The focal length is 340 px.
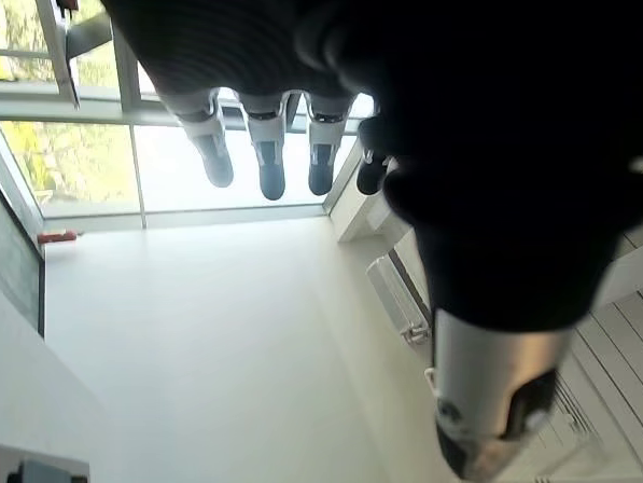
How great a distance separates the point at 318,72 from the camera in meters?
0.086

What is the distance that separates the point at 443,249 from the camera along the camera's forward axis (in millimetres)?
61

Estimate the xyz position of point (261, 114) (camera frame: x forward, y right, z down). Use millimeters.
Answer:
(126, -22, -46)

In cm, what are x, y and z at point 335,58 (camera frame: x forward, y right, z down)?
(6.2, 0.2, -3.2)

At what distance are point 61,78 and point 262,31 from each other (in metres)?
2.184

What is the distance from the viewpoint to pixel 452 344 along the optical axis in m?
0.070

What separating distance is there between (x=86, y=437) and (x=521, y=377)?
871 mm

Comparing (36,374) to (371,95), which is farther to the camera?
(36,374)

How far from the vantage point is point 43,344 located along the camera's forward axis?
516mm

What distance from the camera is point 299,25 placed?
2.53 inches

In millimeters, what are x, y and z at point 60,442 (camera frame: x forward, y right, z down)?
(515, -412, 318)

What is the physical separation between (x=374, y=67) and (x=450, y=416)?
0.077 metres

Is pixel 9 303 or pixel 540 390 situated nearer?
pixel 540 390

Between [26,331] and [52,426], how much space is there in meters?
0.157

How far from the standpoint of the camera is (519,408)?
7.1cm

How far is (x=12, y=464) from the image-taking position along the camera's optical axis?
1.141 ft

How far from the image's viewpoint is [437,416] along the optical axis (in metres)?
0.084

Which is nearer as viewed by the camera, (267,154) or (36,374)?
(267,154)

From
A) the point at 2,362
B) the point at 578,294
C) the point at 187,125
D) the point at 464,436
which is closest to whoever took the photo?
the point at 578,294

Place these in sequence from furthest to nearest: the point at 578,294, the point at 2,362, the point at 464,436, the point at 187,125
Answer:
1. the point at 2,362
2. the point at 187,125
3. the point at 464,436
4. the point at 578,294

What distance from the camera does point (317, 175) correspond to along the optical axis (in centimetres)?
17.8

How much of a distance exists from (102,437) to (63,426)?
0.334m

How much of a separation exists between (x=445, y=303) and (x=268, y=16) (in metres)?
0.065
